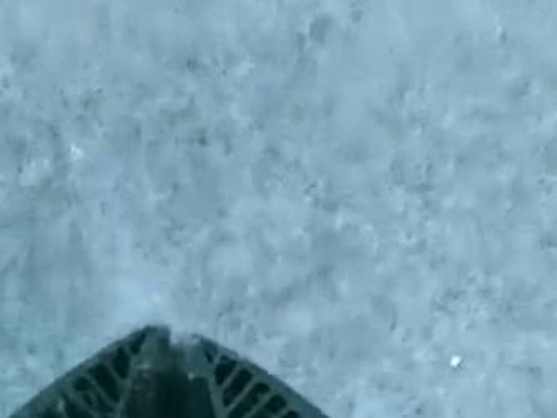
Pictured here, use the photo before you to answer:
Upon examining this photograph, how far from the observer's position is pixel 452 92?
168 mm

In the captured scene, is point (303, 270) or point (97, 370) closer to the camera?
point (97, 370)

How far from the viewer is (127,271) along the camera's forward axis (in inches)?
5.89

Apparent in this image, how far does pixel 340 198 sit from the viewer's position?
0.16m

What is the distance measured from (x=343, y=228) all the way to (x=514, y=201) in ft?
0.12

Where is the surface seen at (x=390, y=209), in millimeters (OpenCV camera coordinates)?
(23, 0, 158)

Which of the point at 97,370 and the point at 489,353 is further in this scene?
the point at 489,353

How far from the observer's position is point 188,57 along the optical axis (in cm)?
16.3

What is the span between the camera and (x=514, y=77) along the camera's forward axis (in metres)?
0.17

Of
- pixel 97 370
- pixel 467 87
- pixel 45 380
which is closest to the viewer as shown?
pixel 97 370

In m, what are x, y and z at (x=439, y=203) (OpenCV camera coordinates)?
(0.033, -0.001, 0.160)

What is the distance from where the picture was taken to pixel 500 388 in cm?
15.1

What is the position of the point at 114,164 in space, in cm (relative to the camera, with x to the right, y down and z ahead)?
(-3.4, -0.9, 15.5)

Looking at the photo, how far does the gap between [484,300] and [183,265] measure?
6.1 cm

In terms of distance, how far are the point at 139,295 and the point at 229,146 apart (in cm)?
3.6

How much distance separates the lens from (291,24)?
0.17 meters

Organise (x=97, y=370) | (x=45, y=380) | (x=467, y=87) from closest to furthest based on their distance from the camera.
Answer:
1. (x=97, y=370)
2. (x=45, y=380)
3. (x=467, y=87)

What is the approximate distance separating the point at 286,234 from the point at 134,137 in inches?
1.49

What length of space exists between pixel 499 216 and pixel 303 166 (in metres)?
0.04

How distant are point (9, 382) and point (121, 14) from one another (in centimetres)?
8.1

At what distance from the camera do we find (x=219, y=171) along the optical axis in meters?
0.16

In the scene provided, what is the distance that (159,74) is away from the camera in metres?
0.16
